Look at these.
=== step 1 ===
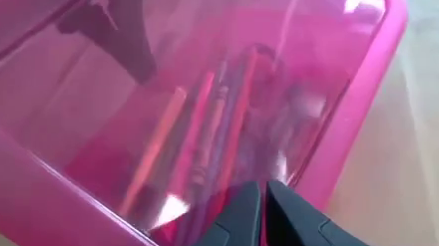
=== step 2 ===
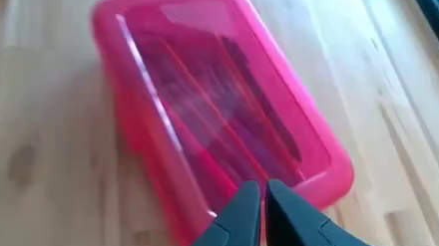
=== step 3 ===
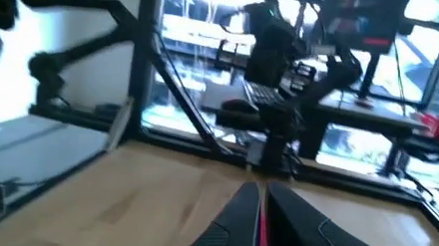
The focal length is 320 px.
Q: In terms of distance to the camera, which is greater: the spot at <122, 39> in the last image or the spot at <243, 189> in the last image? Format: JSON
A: {"result": "spot at <122, 39> in the last image"}
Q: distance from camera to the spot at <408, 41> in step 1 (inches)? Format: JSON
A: {"result_in": 10.4}
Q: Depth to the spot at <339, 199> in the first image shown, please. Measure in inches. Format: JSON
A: {"result_in": 7.2}
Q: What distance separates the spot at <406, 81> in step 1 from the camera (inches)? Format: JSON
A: {"result_in": 9.2}
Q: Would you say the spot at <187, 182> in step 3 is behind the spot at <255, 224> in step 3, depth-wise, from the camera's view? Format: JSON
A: {"result": true}
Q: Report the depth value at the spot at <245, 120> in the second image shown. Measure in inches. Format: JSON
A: {"result_in": 10.8}
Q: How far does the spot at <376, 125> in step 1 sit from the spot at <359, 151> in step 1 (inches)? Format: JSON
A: {"result_in": 1.0}
